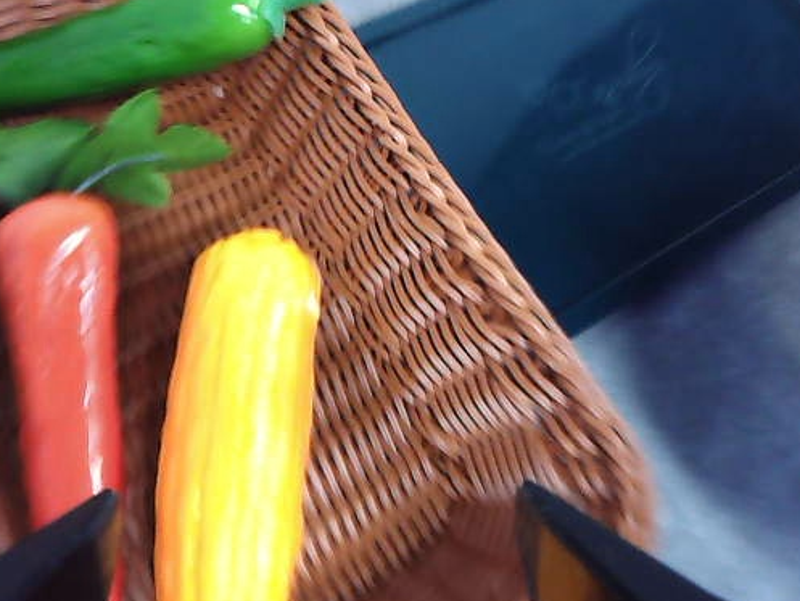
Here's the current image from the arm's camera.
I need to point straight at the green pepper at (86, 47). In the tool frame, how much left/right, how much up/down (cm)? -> left 8.3cm and up 7.3cm
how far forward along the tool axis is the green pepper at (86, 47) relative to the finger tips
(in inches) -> 6.7in
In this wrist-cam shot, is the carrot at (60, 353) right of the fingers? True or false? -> false
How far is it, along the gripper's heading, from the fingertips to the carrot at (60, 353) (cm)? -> 10.2cm
